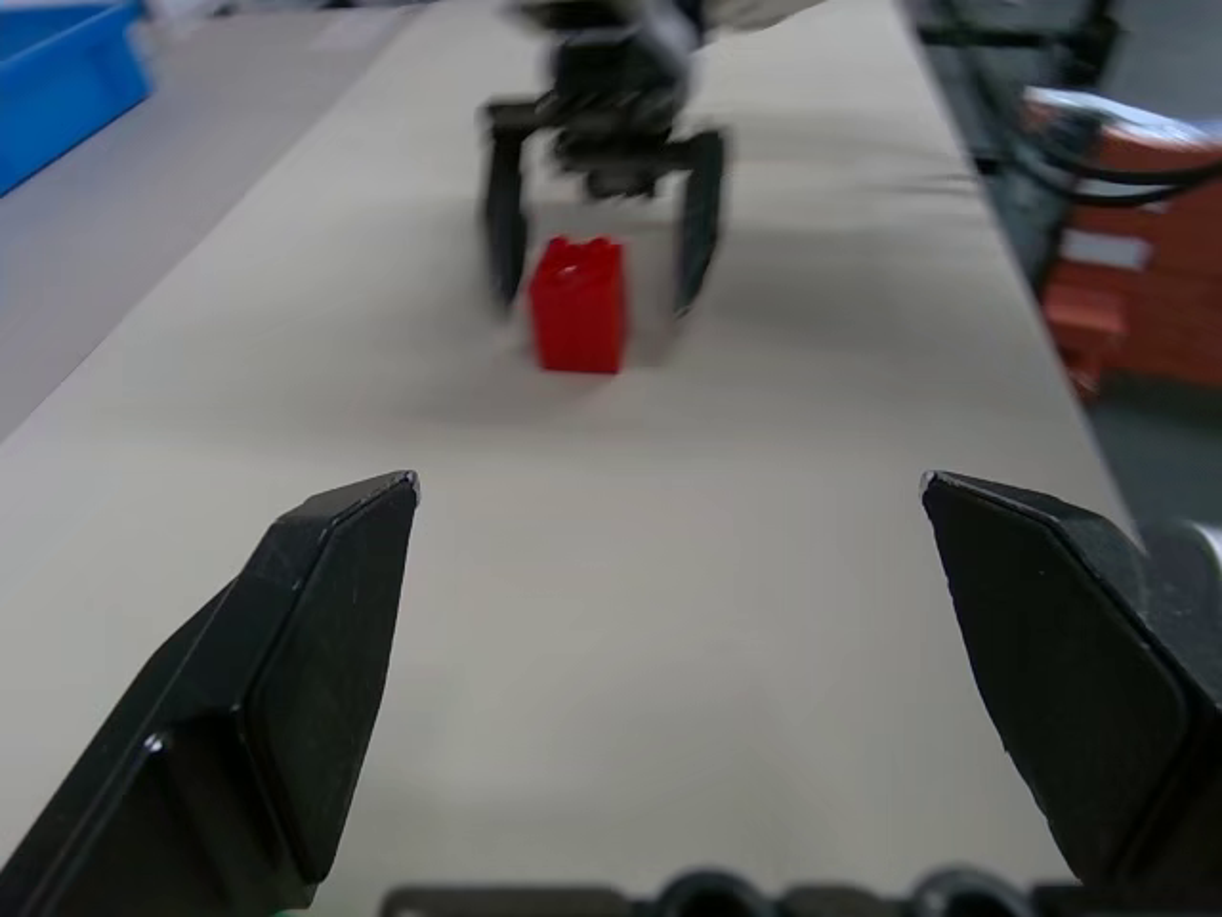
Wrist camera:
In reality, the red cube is 32 millimetres wide.
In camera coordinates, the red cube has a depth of 263 millimetres.
